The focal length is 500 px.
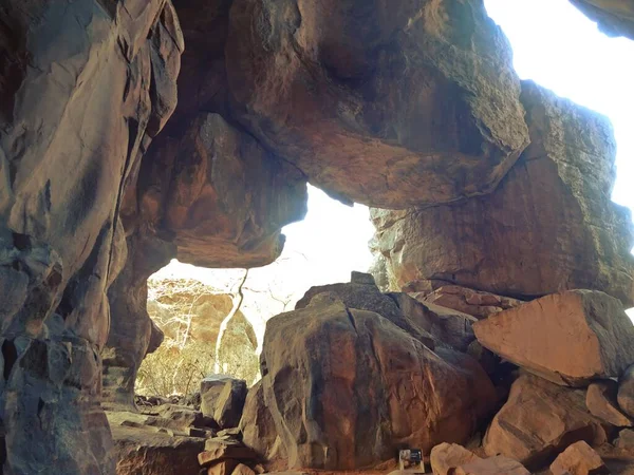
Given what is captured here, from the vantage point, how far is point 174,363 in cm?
1427

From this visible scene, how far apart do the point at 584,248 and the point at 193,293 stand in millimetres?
13312

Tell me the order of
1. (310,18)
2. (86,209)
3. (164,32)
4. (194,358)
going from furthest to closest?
(194,358), (310,18), (164,32), (86,209)

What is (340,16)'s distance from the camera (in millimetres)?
7520

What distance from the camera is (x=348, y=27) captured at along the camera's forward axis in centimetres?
760

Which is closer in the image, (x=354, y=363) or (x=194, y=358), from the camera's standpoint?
(x=354, y=363)

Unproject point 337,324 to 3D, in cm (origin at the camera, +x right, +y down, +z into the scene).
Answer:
(25, 106, 605)

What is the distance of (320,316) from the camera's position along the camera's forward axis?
632 cm

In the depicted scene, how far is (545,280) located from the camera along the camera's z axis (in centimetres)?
895

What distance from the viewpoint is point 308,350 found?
580cm

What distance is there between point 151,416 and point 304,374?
2877 mm

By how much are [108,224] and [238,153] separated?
429 centimetres

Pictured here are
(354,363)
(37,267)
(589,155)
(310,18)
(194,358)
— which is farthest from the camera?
(194,358)

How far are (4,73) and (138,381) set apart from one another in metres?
12.1

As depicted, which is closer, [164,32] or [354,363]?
[164,32]

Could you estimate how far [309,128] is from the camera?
7.76 m

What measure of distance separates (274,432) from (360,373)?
1666mm

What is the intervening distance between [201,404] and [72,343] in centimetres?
530

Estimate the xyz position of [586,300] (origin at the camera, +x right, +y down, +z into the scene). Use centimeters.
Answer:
(278, 65, 510)

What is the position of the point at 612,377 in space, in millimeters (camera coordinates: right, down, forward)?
(2950, 1399, 4945)

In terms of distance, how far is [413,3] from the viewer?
7.43m

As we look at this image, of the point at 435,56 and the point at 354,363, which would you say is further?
the point at 435,56

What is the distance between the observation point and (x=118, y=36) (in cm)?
345
